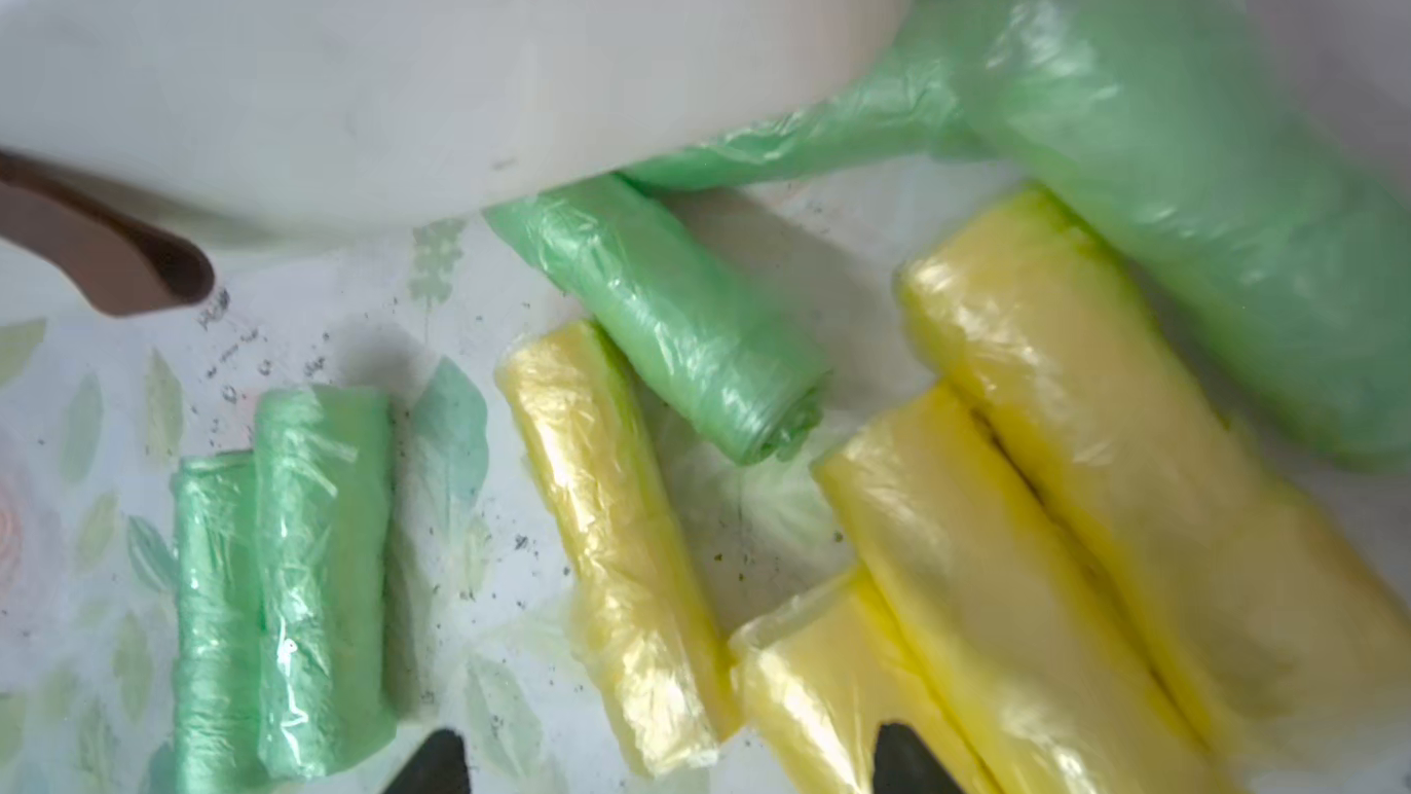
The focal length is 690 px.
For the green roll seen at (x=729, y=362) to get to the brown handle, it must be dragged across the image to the left.
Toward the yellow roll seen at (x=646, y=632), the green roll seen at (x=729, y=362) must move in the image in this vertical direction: down.
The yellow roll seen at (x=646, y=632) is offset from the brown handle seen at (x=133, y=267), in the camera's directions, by 3.3 inches right, 2.9 inches down and 1.9 inches forward.
